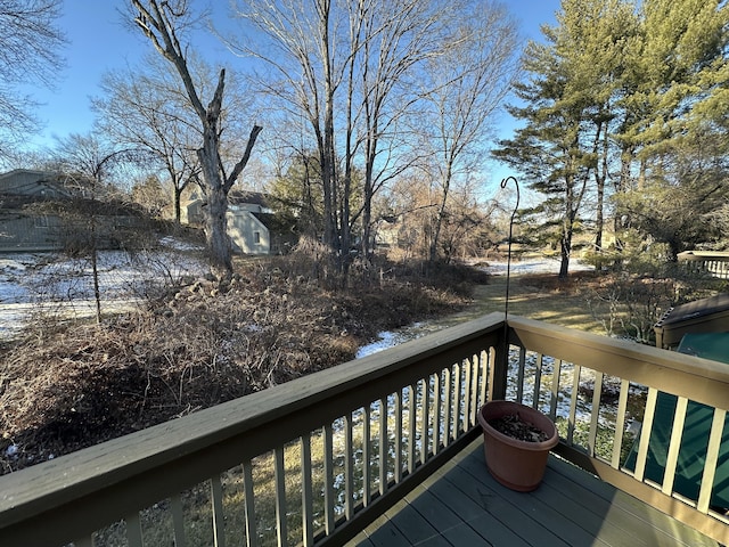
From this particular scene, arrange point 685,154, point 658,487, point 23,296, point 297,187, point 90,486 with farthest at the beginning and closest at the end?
1. point 297,187
2. point 685,154
3. point 23,296
4. point 658,487
5. point 90,486

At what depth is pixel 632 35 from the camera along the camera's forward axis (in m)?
11.0

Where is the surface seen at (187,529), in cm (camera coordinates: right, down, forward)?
(-136, 197, 254)

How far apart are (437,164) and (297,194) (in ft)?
28.3

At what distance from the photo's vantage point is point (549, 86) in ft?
39.6

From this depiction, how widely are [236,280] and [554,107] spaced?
1209 centimetres

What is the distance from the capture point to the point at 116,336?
3826mm

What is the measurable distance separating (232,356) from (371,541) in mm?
3214

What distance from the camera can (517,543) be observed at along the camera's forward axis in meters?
1.47

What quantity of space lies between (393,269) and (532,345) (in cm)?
925

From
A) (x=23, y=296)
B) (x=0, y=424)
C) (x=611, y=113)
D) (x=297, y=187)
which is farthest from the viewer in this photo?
(x=297, y=187)

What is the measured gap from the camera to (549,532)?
152 centimetres

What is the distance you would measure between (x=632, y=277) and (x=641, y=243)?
3209 mm

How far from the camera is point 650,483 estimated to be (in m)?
1.64

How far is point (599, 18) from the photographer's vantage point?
11.1m

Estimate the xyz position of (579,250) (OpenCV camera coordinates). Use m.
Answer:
(8.58, -0.93, 13.18)

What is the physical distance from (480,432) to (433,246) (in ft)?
35.3

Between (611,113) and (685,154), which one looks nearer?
(685,154)

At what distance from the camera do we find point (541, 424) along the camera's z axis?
1.84m

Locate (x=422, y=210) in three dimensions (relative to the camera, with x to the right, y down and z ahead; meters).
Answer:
(2.40, -2.63, 13.74)

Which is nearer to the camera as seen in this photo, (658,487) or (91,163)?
(658,487)

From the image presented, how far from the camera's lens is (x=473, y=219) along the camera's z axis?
15.4 meters

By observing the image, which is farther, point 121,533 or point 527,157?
point 527,157
